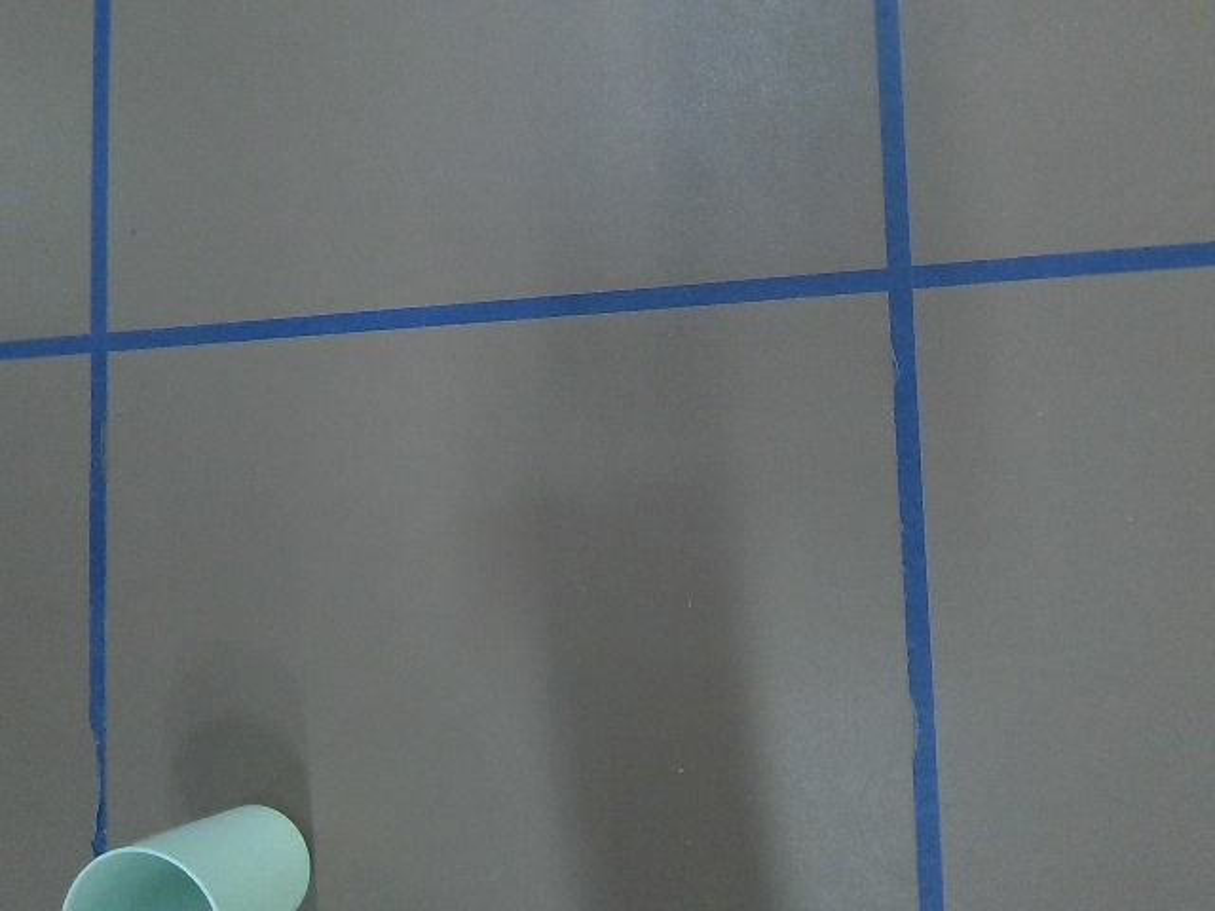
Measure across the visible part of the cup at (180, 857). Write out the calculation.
Real size ~ 9.4 cm
Endpoints: (95, 857), (308, 857)
Size in the image = 308 - 95 = 213 px
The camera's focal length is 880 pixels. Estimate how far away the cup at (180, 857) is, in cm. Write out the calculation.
Distance = focal length * real size / size in the image = 880 * 9.4 / 213 = 38.8 cm
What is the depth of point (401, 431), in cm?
42.4
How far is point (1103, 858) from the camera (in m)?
0.359
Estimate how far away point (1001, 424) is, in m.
0.374
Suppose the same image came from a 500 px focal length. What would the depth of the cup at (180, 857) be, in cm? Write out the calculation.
Distance = focal length * real size / size in the image = 500 * 9.4 / 213 = 22.1 cm
